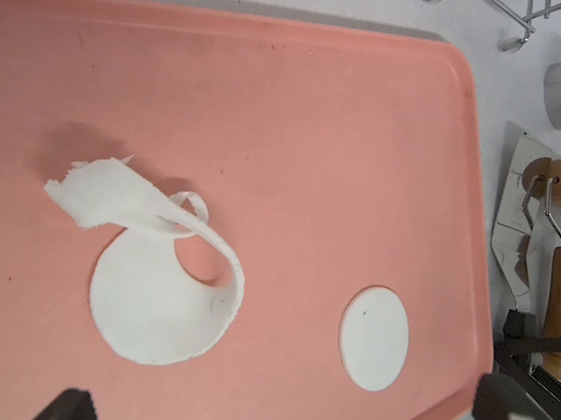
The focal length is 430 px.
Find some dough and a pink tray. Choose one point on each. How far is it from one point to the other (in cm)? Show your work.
Dough: pixel (155, 298), depth: about 21.3 cm
Pink tray: pixel (294, 91), depth: about 27.2 cm
Difference in the image plane: about 12.8 cm
Depth difference = 27.2 - 21.3 = 5.9 cm
Distance = sqrt(difference in the image plane^2 + depth difference^2) = sqrt(12.8^2 + 5.9^2) = 14.1 cm
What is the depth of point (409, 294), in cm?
32.5
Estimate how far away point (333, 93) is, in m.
0.290
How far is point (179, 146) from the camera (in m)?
0.227
